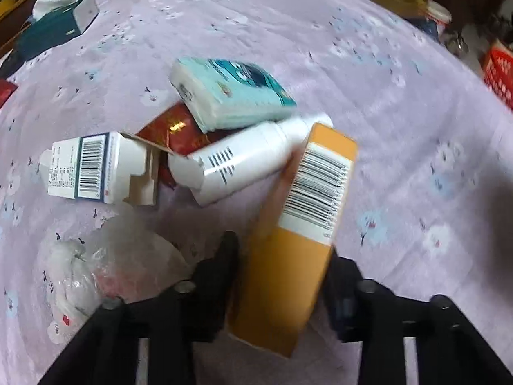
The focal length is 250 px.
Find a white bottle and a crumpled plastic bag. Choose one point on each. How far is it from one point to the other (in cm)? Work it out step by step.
White bottle: at (246, 159), depth ≈ 13.6 cm
Crumpled plastic bag: at (107, 269), depth ≈ 8.6 cm
Offset in the image plane ≈ 7.6 cm
Depth offset = 13.6 - 8.6 = 5.0 cm
Total distance = sqrt(offset in the image plane^2 + depth offset^2) = sqrt(7.6^2 + 5.0^2) = 9.1 cm
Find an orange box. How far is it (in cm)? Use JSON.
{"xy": [299, 241], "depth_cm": 9.4}
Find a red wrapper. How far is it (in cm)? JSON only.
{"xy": [176, 130], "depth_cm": 13.7}
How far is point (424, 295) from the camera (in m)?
0.122
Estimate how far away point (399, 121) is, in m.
0.190
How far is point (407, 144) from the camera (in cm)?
17.8
